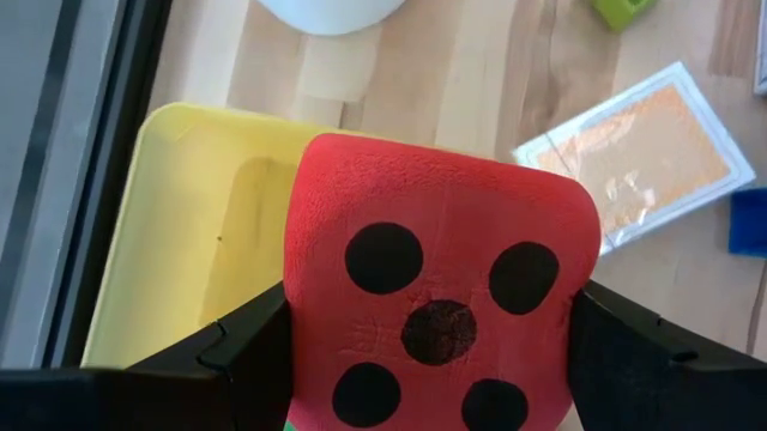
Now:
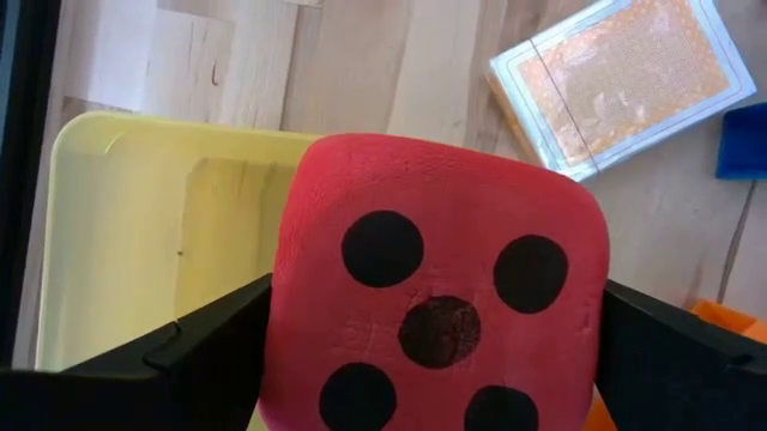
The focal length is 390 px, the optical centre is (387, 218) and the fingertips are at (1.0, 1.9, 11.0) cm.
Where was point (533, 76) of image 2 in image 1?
[550, 165]
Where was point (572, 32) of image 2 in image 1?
[582, 128]
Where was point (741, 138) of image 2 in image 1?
[746, 217]
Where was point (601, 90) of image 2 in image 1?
[612, 176]
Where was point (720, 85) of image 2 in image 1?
[722, 172]
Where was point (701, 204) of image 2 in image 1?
[718, 276]
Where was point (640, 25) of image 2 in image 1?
[643, 122]
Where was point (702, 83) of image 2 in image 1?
[705, 170]
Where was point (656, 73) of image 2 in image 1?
[661, 162]
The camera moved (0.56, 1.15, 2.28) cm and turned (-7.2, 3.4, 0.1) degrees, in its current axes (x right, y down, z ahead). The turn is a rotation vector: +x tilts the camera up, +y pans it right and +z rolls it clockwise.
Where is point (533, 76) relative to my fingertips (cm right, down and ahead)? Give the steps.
Same point in image 1: (550, 165)
Lens distortion: small
Corrected for the turn = (550, 165) rotated by (7.2, -3.4, -0.1) degrees = (527, 115)
Disparity in y = 115 - 76 = 39 px
Pixels from centre = 115 - 218 = -103 px
Depth = (focal length * move down - pixels from centre * move ahead) / disparity = (390 * 1.15 - (-103) * 2.28) / 39 = (448.5 - (-234.84)) / 39 = 683.34 / 39 = 17.5 cm
Right of the camera ≈ 6.7 cm
Down from the camera ≈ -6.5 cm
From the fingertips = (right, down, depth) - fingertips = (6.7, -6.5, 17.5) - (1.0, 1.9, 11.0) = (5.7, -8.4, 6.5) cm
Would closing now pinch that exact spot? no
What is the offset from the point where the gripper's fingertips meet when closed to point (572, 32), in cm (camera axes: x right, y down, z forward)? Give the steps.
Same point in image 1: (582, 128)
Lens distortion: small
Corrected for the turn = (582, 128) rotated by (7.2, -3.4, -0.1) degrees = (560, 78)
Disparity in y = 78 - 32 = 46 px
Pixels from centre = 78 - 218 = -140 px
Depth = (focal length * move down - pixels from centre * move ahead) / disparity = (390 * 1.15 - (-140) * 2.28) / 46 = (448.5 - (-319.2)) / 46 = 767.7 / 46 = 16.7 cm
Right of the camera ≈ 8.0 cm
Down from the camera ≈ -8.1 cm
From the fingertips = (right, down, depth) - fingertips = (8.0, -8.1, 16.7) - (1.0, 1.9, 11.0) = (7.0, -10.0, 5.7) cm
Would closing now pinch that exact spot? no
